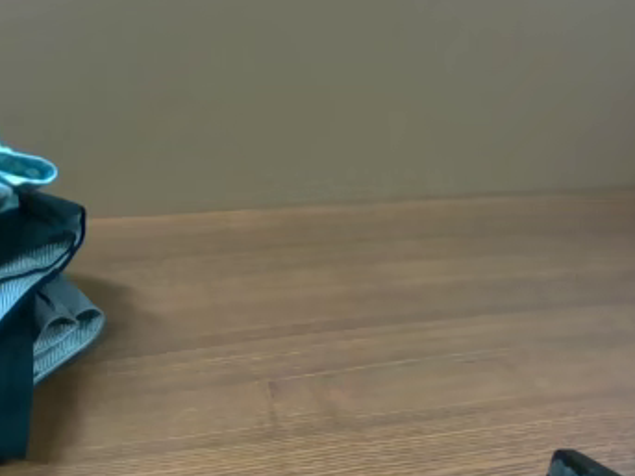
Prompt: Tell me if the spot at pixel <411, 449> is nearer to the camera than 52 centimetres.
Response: yes

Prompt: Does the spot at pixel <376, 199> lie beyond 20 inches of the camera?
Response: yes

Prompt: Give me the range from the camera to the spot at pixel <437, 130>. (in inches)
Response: It's 25 inches away.

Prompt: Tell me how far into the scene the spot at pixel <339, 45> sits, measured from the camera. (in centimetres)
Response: It's 57 centimetres away.

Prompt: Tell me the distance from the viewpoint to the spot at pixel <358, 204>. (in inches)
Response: I'd say 26 inches.

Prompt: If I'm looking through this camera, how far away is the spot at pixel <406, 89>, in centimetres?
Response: Looks like 61 centimetres.

